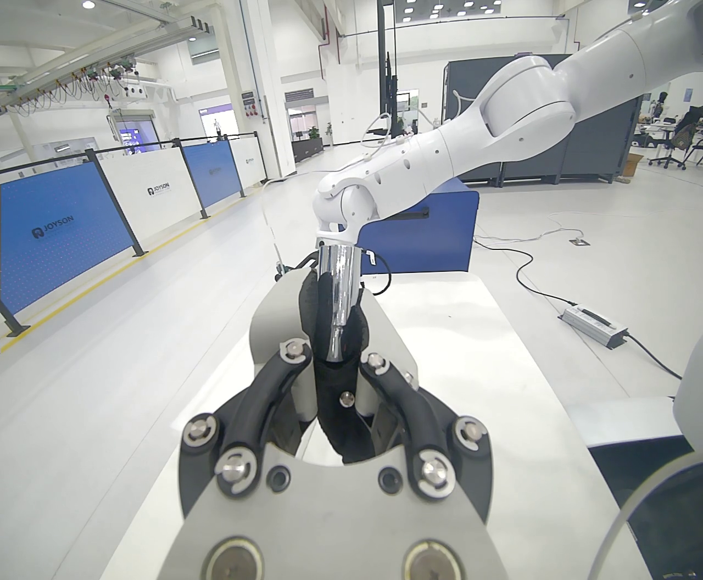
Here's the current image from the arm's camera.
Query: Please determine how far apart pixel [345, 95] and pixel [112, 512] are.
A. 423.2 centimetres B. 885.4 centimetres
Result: B. 885.4 centimetres
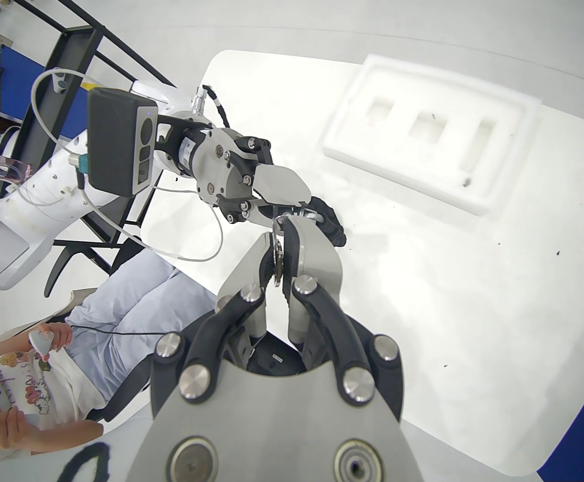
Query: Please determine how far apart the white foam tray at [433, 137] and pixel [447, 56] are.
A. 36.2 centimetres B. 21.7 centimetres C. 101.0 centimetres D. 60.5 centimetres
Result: C. 101.0 centimetres
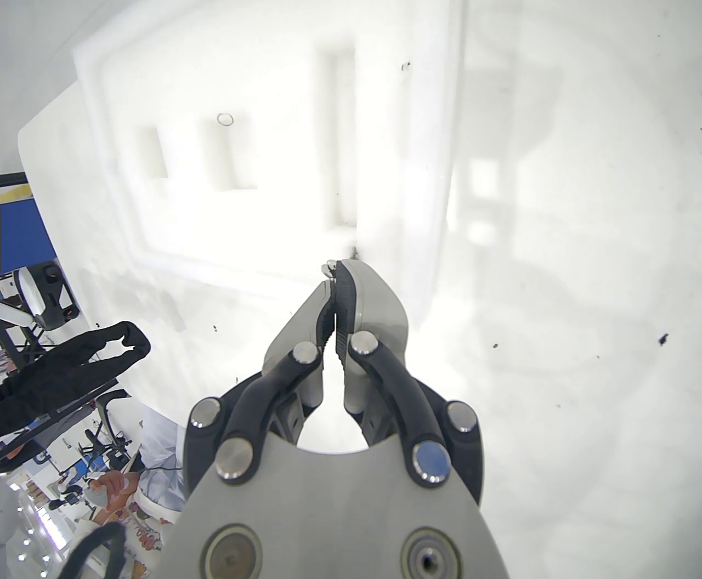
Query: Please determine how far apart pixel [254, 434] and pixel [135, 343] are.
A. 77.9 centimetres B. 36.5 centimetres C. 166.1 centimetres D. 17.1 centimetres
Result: B. 36.5 centimetres
